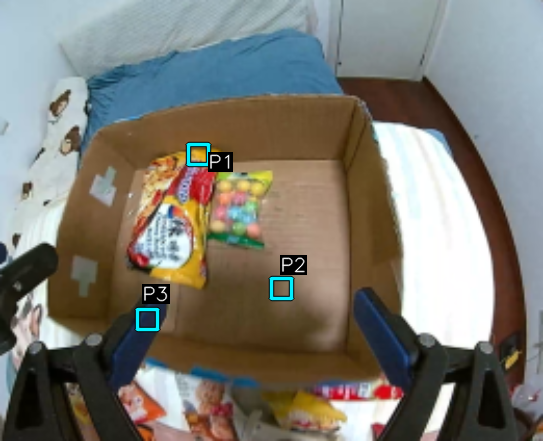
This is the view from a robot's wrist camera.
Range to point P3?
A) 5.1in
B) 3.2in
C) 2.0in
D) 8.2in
B
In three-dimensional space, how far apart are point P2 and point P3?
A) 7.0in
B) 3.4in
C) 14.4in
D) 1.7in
A
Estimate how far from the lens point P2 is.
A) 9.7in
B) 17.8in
A
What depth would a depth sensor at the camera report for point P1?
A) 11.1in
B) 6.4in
A
